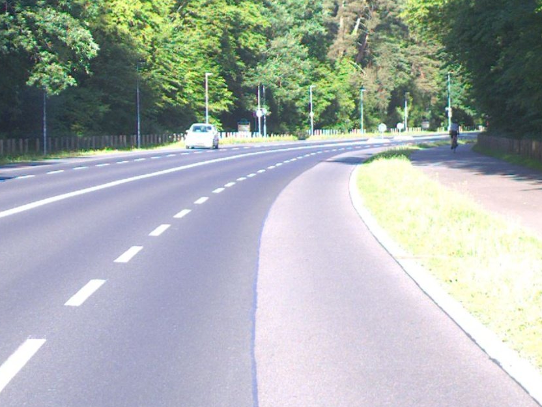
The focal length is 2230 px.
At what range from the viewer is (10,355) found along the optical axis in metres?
14.1

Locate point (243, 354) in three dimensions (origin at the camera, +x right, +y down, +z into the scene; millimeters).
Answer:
(-178, 972, 14527)

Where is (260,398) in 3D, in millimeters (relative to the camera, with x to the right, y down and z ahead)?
(-56, 1056, 12245)

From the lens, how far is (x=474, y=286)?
20.4 m

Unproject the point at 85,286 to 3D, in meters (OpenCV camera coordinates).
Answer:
(-1.65, 0.73, 19.81)

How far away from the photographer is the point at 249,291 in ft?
63.5

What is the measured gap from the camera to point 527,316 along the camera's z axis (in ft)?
57.4

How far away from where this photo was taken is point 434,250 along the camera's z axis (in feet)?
85.8

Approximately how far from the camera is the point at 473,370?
45.7 ft

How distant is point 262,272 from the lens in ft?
72.5

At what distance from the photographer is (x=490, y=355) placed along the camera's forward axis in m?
14.8

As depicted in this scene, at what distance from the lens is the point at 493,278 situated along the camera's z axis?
21.5 metres
